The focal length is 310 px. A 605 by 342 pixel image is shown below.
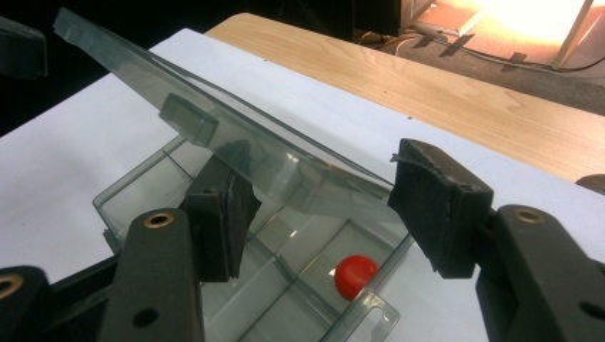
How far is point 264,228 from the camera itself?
23.7 cm

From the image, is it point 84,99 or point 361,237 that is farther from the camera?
point 84,99

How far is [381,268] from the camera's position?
162 mm

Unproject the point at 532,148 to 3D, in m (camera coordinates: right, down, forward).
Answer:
(0.194, -0.018, 0.259)

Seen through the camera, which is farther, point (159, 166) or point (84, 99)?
point (84, 99)

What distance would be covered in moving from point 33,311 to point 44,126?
0.453 metres

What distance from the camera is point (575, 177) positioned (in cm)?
23.6

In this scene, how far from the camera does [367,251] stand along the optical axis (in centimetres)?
21.1

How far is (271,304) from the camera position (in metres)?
0.202

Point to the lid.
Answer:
(141, 70)

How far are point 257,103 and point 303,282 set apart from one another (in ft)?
0.671

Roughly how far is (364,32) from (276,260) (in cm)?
154.8

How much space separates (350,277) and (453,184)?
134 millimetres

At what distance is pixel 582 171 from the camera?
0.238 meters

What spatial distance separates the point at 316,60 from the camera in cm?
40.1

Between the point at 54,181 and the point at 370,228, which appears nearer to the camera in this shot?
the point at 370,228

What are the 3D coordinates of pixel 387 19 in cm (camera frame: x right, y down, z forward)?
(38.8, -69.1, 140.5)

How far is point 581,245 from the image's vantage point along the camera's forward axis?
0.186m
